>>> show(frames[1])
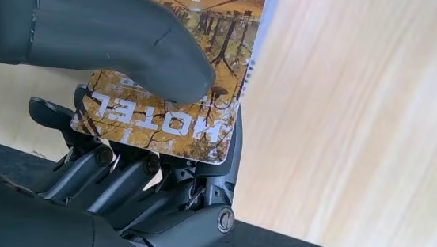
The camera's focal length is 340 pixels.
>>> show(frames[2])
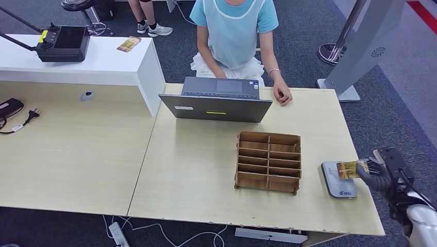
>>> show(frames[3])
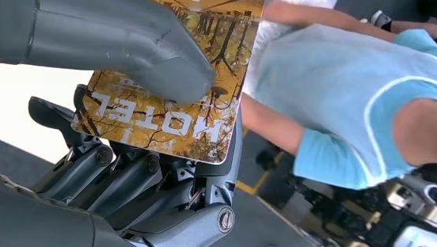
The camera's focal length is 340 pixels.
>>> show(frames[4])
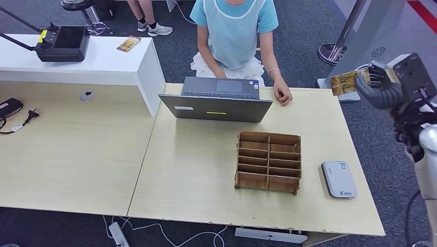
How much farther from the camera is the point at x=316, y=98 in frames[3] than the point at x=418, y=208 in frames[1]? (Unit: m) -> 0.527
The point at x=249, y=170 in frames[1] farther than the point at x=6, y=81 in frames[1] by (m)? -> 0.055
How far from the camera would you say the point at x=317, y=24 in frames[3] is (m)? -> 0.914
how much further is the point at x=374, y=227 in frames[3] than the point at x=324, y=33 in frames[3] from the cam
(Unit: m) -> 1.039
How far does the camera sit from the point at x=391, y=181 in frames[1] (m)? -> 0.274
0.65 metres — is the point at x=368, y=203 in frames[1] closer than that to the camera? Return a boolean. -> True
